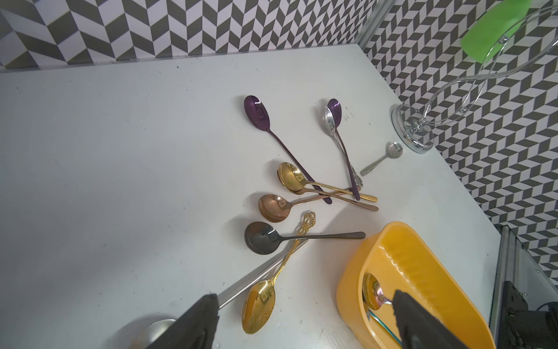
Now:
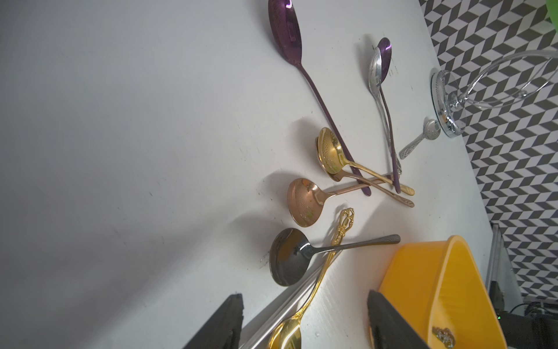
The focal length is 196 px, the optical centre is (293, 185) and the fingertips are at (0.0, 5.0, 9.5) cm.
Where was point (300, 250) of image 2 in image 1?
[267, 234]
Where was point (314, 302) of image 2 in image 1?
[283, 272]
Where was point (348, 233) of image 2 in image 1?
[313, 229]
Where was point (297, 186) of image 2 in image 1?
[266, 198]
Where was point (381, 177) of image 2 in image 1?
[341, 190]
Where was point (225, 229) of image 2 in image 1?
[220, 226]
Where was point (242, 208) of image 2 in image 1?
[232, 214]
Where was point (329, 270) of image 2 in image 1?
[297, 254]
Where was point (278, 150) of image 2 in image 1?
[257, 180]
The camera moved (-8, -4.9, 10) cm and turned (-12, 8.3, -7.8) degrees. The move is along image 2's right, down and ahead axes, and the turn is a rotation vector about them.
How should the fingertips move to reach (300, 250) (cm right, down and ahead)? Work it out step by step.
Match in image 1: (267, 234)
Lens distortion: small
Without the rotation = (267, 234) rotated by (12, -8.3, 7.8) degrees = (235, 187)
Disparity in x = 235 - 300 = -65 px
Pixels from centre = 235 - 293 = -58 px
Depth = (focal length · move right - pixels from centre · move ahead) / disparity = (196 · (-8) - (-58) · 10) / (-65) = (-1568 - (-580)) / (-65) = -988 / (-65) = 15.2 cm
Right of the camera ≈ 0.5 cm
Down from the camera ≈ 4.7 cm
From the fingertips = (right, down, depth) - fingertips = (0.5, 4.7, 15.2) - (0.0, 5.0, 9.5) = (0.5, -0.3, 5.7) cm
Is that point where the fingertips would close? no
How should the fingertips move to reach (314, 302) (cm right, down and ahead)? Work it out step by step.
Match in image 1: (283, 272)
Lens distortion: small
Without the rotation = (283, 272) rotated by (12, -8.3, 7.8) degrees = (247, 224)
Disparity in y = 224 - 302 = -78 px
Pixels from centre = 224 - 185 = 39 px
Depth = (focal length · move down - pixels from centre · move ahead) / disparity = (196 · (-4.9) - 39 · 10) / (-78) = (-960.4 - 390) / (-78) = -1350.4 / (-78) = 17.3 cm
Right of the camera ≈ 1.8 cm
Down from the camera ≈ 9.6 cm
From the fingertips = (right, down, depth) - fingertips = (1.8, 9.6, 17.3) - (0.0, 5.0, 9.5) = (1.8, 4.6, 7.8) cm
Is that point where the fingertips would close? no
